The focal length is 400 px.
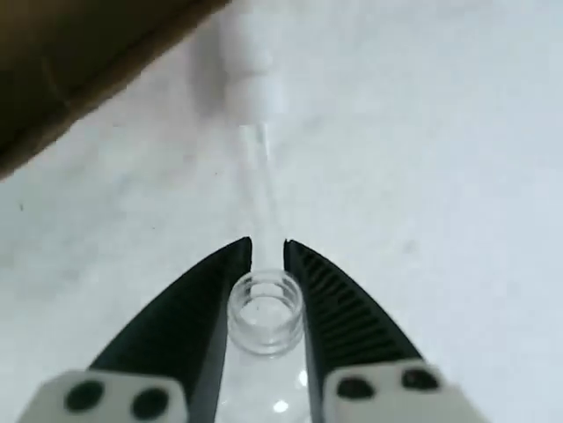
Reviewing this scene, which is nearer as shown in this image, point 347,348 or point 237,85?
point 347,348

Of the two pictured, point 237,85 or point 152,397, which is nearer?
point 152,397

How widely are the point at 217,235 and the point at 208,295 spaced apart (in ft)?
0.339

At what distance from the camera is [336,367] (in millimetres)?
85

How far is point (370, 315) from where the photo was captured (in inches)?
4.03

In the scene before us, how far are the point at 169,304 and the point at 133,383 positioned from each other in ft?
0.098

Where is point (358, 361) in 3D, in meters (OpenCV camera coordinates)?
(0.015, 0.033, 0.086)

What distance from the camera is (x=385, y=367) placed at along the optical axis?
0.082 metres

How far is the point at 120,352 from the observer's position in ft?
0.286

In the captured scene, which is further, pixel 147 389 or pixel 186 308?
pixel 186 308

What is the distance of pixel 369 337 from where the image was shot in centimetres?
9.4

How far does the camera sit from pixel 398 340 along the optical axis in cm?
9.3

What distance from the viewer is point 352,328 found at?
0.097m

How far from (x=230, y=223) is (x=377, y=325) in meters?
0.127

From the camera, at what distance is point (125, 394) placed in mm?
73

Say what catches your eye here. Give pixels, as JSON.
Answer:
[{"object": "clear open-necked bottle", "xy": [266, 317]}]

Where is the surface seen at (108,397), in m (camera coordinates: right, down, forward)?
(-0.033, 0.034, 0.072)
